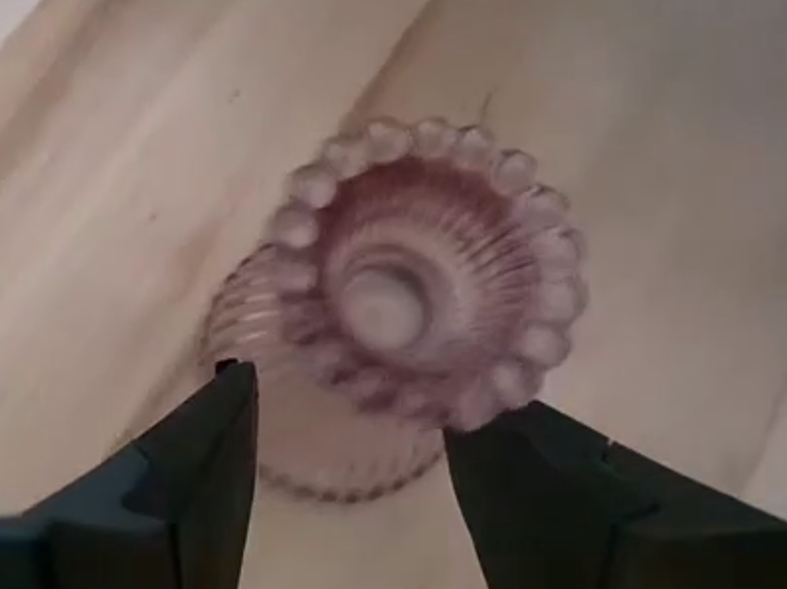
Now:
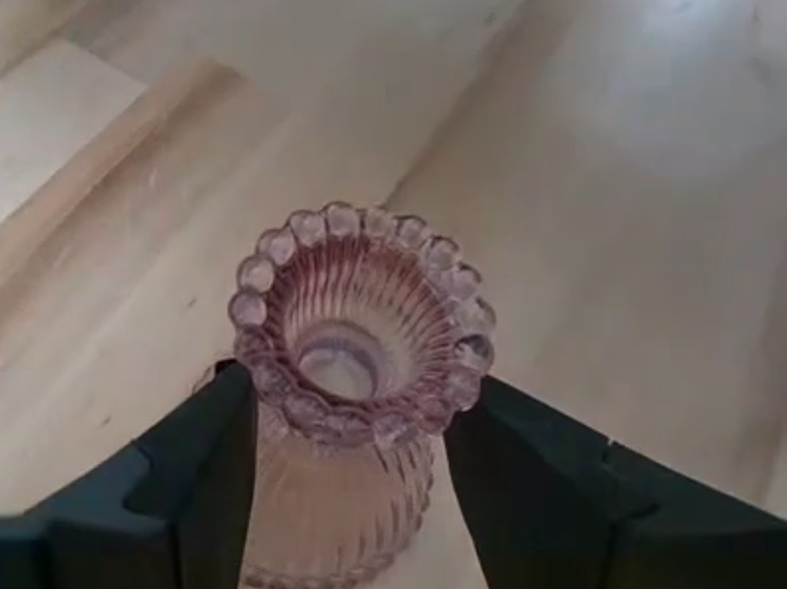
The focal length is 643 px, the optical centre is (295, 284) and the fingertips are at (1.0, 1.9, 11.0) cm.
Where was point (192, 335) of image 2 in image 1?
[223, 147]
